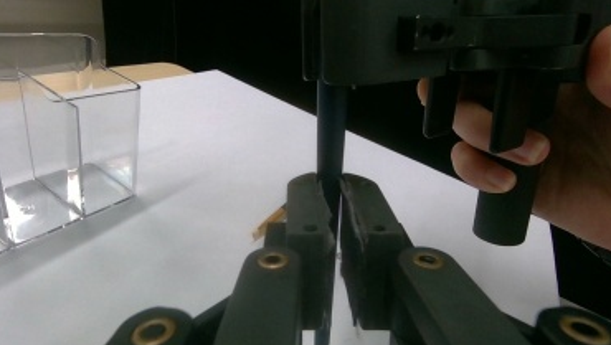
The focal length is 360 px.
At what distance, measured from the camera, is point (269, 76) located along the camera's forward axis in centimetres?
111.6

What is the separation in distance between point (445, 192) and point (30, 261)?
15.28 inches

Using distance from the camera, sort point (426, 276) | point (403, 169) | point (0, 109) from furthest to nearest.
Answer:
point (403, 169) → point (0, 109) → point (426, 276)

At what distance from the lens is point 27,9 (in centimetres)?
128.3

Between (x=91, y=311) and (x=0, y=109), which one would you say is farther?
(x=91, y=311)

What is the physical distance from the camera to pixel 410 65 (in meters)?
0.096

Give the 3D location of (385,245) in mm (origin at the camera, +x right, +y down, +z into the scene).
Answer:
(17, 15, 76)

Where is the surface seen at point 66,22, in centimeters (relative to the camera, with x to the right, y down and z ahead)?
(-96.6, -60.9, 142.1)

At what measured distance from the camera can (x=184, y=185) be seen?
291 mm

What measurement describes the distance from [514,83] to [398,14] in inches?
2.57

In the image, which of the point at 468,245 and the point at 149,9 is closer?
the point at 468,245

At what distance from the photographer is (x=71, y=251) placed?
8.07 inches

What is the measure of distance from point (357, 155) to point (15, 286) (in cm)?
34.4

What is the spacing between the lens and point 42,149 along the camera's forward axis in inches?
7.04

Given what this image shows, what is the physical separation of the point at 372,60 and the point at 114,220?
215mm

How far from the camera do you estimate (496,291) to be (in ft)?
0.938

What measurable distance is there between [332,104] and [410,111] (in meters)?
0.861

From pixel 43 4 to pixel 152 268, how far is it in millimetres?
1588

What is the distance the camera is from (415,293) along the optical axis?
2.42 inches

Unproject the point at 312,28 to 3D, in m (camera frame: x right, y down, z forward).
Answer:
(0.002, -0.032, 0.080)

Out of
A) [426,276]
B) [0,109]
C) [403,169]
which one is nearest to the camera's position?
[426,276]

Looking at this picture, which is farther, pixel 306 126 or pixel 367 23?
pixel 306 126

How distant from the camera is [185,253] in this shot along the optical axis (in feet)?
0.753
